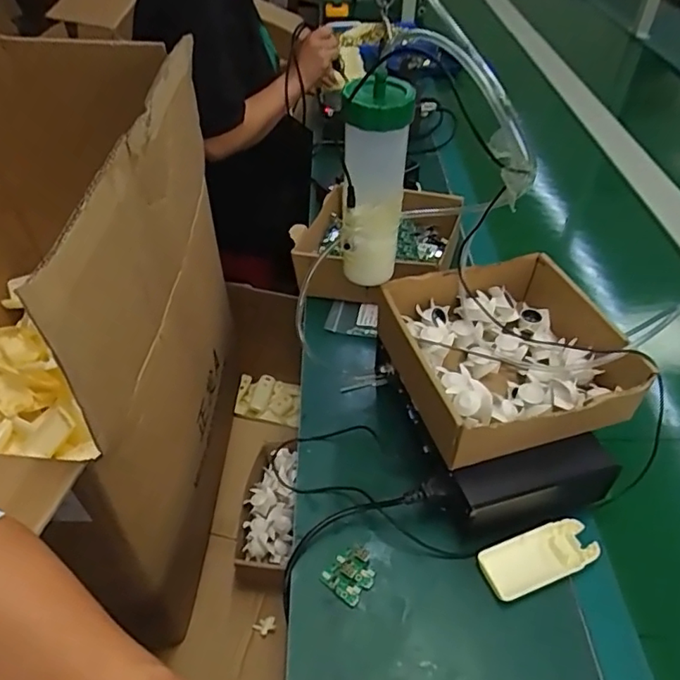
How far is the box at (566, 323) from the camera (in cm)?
57.3
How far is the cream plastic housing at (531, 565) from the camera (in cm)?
50.9
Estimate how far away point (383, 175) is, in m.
0.486
